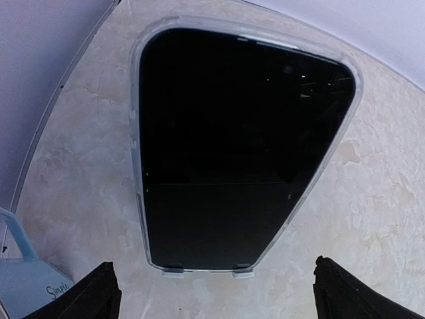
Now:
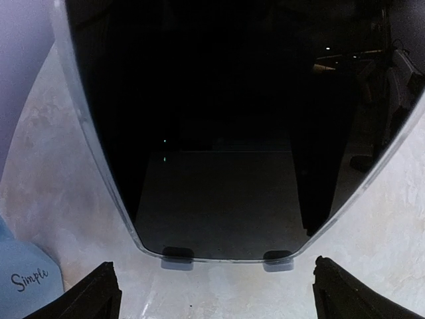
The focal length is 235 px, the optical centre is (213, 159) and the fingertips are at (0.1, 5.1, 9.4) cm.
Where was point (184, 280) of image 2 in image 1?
[175, 288]
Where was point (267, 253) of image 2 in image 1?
[235, 264]
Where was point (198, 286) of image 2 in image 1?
[185, 293]
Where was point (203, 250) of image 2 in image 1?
[191, 263]
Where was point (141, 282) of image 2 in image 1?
[141, 292]
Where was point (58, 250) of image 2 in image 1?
[71, 268]
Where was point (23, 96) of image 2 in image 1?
[34, 137]
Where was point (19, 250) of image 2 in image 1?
[46, 268]
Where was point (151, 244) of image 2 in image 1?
[157, 259]
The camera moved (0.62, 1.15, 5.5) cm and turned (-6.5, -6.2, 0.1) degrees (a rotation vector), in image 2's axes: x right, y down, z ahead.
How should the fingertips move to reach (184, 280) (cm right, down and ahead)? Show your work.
Match in image 1: (175, 288)
Lens distortion: too large to triangulate
Depth: about 14.0 cm
Right of the camera: about -1.9 cm
Down from the camera: about 7.9 cm
From the fingertips = (right, down, depth) - fingertips = (-1.9, 7.9, 14.0) - (0.1, 5.1, 9.4) = (-2.0, 2.8, 4.6) cm
Between the fingers? no
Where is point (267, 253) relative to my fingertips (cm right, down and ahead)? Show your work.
Match in image 1: (235, 264)
Lens distortion: too large to triangulate
Depth: about 9.9 cm
Right of the camera: about 2.5 cm
Down from the camera: about 4.2 cm
From the fingertips = (right, down, depth) - fingertips = (2.5, 4.2, 9.9) - (0.1, 5.1, 9.4) = (2.4, -0.9, 0.5) cm
Between the fingers? maybe
